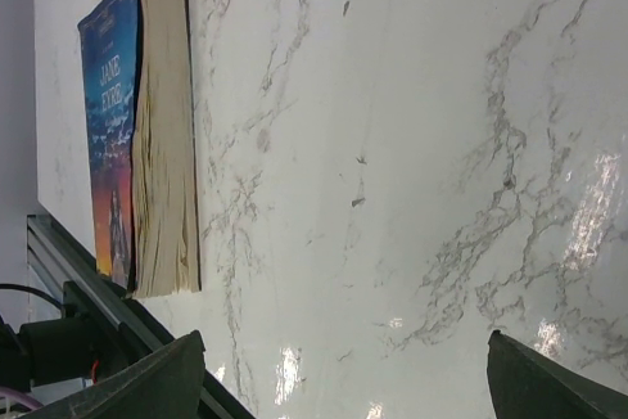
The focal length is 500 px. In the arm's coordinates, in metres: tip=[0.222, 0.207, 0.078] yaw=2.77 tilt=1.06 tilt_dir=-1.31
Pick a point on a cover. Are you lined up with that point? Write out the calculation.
Cover: pixel (109, 31)
Spot straight below the gripper: (471, 320)
Error right in the image ~ -0.276 m
Error up in the image ~ 0.180 m
Image right, in the arm's axes = (cos(yaw), sin(yaw)) = (cos(2.77), sin(2.77)) = (-0.932, 0.363)
Image up, in the arm's axes = (-sin(yaw), cos(yaw)) = (-0.363, -0.932)
Move = error right * image right + error up * image up = -0.276 * (-0.932, 0.363) + 0.180 * (-0.363, -0.932) = (0.192, -0.268) m
Goal = tip + move = (0.222, 0.207) + (0.192, -0.268) = (0.414, -0.061) m
Distance to move = sqrt(0.192**2 + (-0.268)**2) = 0.330 m
Lined up (within 0.02 m)? 0.330 >= 0.02, so no
